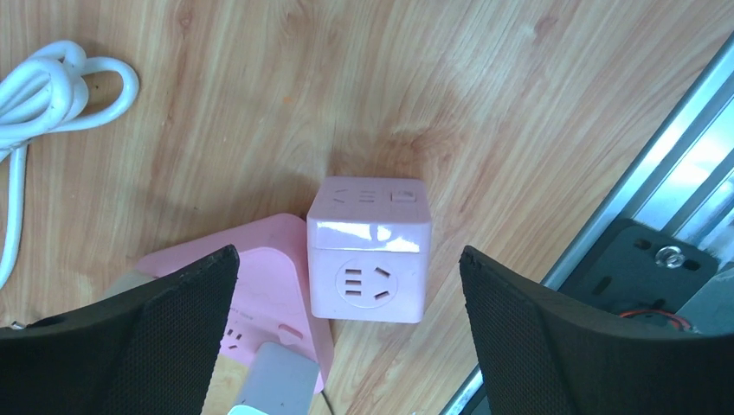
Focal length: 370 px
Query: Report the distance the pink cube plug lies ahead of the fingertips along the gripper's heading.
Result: 1.6 centimetres
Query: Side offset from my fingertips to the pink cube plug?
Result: Right by 0.8 centimetres
